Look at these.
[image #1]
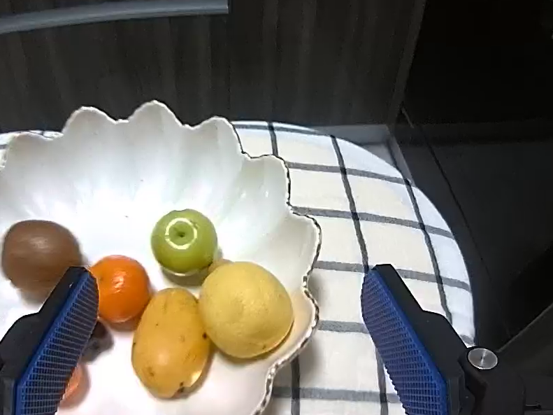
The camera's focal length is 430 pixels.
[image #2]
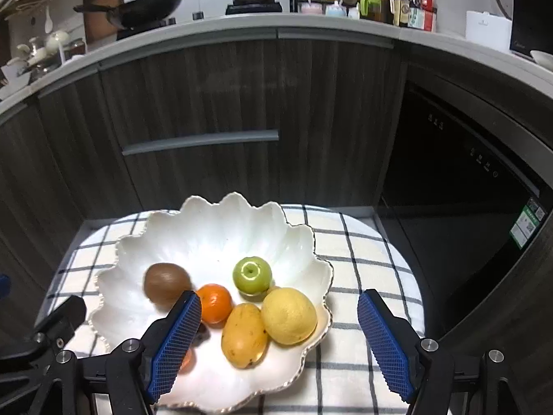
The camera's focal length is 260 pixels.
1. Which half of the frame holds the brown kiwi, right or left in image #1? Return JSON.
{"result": "left"}
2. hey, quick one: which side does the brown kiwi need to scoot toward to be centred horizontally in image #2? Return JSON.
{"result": "right"}
